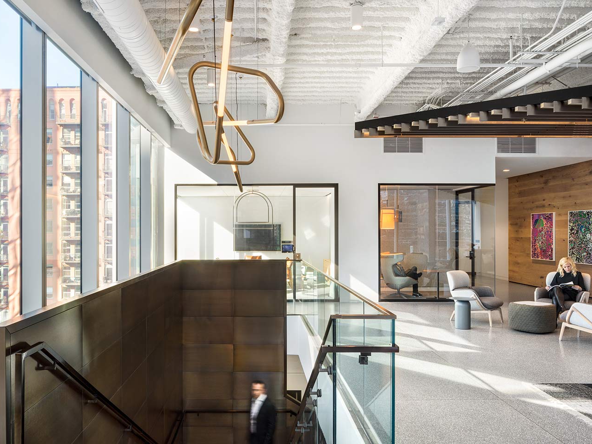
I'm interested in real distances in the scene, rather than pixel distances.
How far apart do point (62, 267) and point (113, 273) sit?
153cm

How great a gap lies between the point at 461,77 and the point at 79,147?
20.4 feet

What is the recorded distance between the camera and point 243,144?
9.88 metres

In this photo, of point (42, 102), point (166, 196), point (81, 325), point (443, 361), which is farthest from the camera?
point (166, 196)

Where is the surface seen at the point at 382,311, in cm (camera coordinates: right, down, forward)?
(66, 68, 321)

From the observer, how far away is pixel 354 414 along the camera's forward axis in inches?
135

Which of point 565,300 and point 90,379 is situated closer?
point 90,379

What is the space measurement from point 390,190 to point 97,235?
620 cm

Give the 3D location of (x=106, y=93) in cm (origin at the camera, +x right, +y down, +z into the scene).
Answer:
(-257, -175, 597)

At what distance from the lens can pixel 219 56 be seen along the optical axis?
22.0 ft

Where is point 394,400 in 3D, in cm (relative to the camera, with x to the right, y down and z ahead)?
(69, 125, 298)

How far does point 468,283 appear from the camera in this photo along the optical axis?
794 cm

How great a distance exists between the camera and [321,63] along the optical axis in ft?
20.0

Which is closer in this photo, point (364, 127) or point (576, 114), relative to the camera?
point (576, 114)

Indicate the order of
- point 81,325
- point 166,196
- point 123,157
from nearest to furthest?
point 81,325
point 123,157
point 166,196

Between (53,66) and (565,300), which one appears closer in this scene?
(53,66)

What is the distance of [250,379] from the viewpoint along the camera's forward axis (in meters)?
6.72

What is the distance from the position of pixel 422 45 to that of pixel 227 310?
4.66 metres

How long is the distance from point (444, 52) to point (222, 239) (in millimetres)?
5630

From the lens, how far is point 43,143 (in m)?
4.19

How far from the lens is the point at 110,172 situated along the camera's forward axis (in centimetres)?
612

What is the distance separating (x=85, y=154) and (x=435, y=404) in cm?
473

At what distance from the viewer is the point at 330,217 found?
9459 mm
